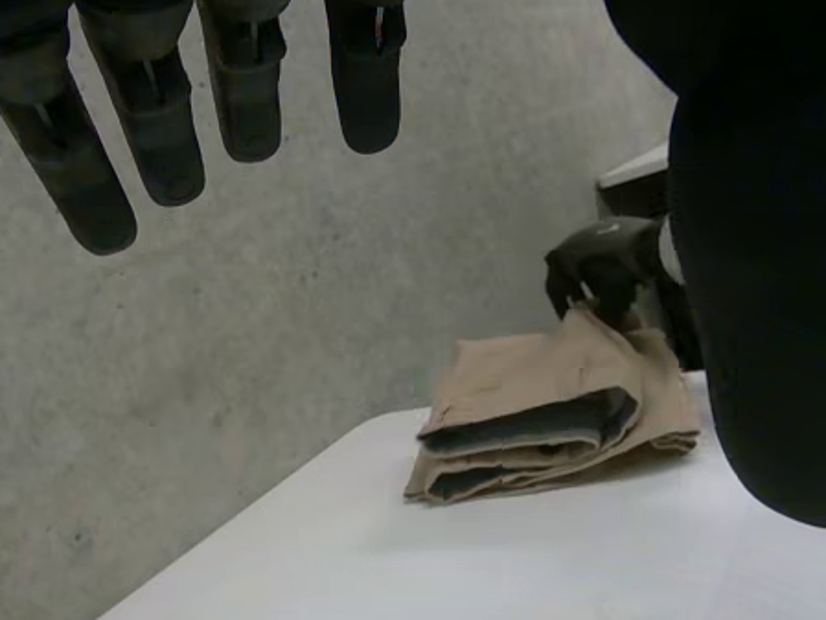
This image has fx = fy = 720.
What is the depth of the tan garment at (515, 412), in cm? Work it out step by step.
Real size ≈ 22.8 cm
Endpoints: (421, 438), (678, 369)
Apparent size = sqrt((678 - 421)^2 + (438 - 369)^2) = 266 px
Distance = focal length * real size / apparent size = 720 * 22.8 / 266 = 61.7 cm
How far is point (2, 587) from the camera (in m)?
0.630
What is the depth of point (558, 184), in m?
1.535
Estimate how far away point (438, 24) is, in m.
1.237
